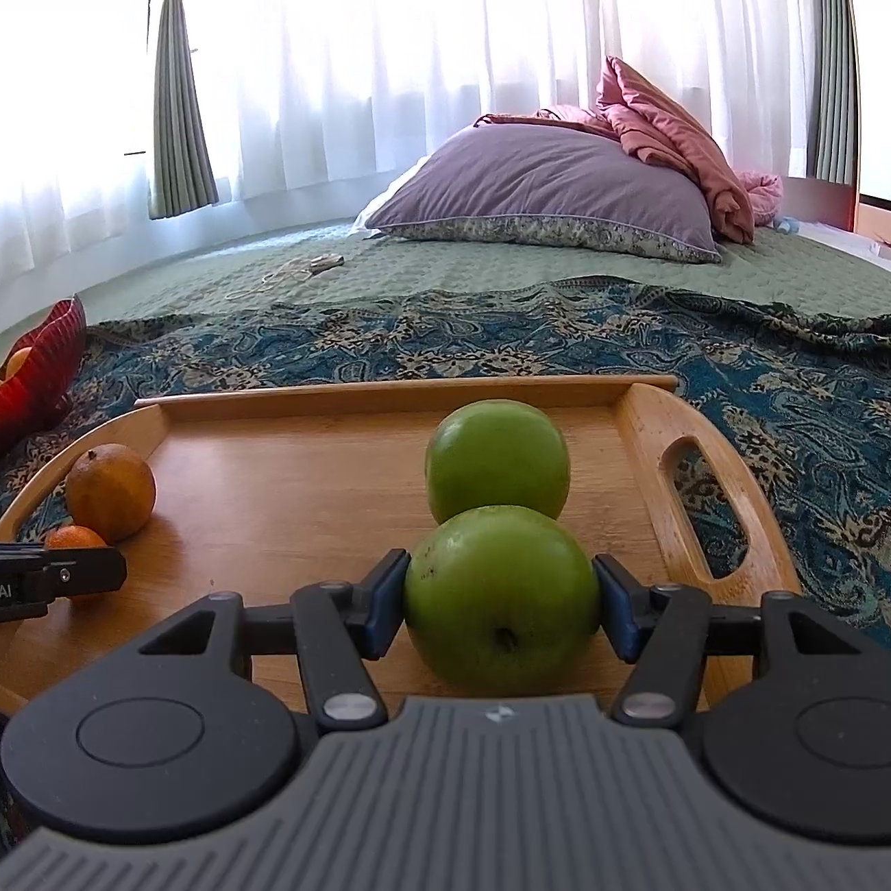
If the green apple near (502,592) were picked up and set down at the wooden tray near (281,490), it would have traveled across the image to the left.
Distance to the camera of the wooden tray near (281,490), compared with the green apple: farther.
